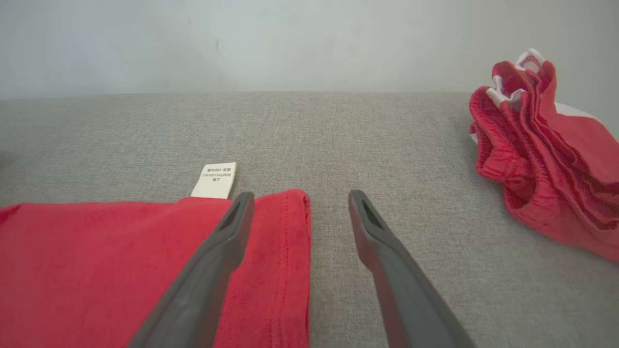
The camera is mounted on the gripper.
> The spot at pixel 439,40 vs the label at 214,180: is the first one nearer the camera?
no
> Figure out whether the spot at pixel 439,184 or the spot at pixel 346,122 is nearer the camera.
spot at pixel 439,184
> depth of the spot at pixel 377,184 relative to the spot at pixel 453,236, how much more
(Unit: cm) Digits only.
2.6
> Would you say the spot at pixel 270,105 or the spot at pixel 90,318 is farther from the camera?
spot at pixel 270,105
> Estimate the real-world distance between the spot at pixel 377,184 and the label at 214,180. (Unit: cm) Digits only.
12.4
